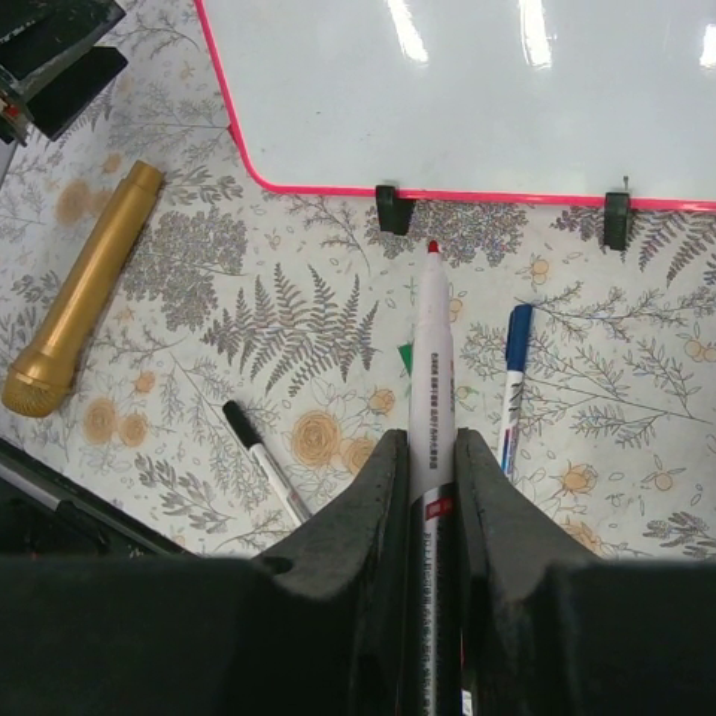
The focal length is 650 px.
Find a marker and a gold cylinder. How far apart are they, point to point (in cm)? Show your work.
Marker: pixel (242, 428), depth ≈ 46.9 cm
Gold cylinder: pixel (45, 366), depth ≈ 52.7 cm
Offset in the image plane ≈ 18.6 cm
Depth offset = 52.7 - 46.9 = 5.8 cm
Total distance = √(offset in the image plane² + depth offset²) = √(18.6² + 5.8²) = 19.5 cm
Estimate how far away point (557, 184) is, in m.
0.383
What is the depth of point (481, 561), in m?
0.078
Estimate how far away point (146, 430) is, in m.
0.516
